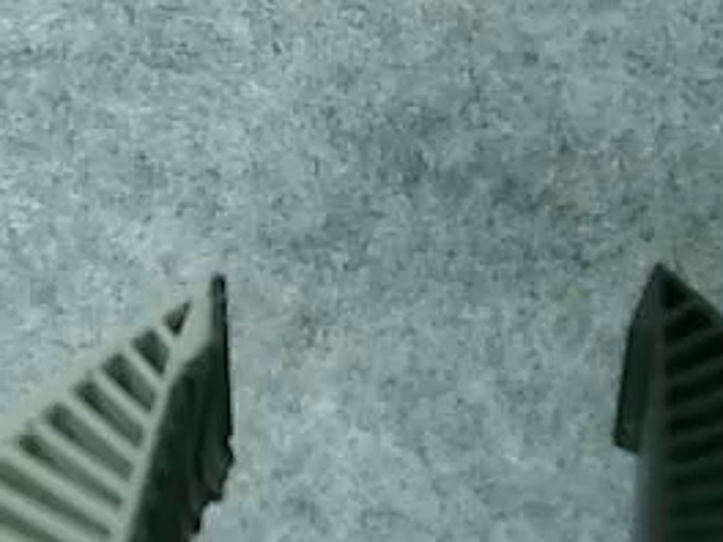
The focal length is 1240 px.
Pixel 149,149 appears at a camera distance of 18.2 centimeters.
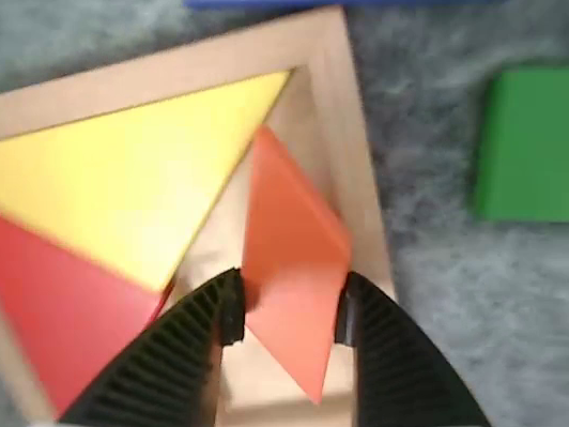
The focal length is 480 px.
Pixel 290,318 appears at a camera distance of 13.0 centimeters.
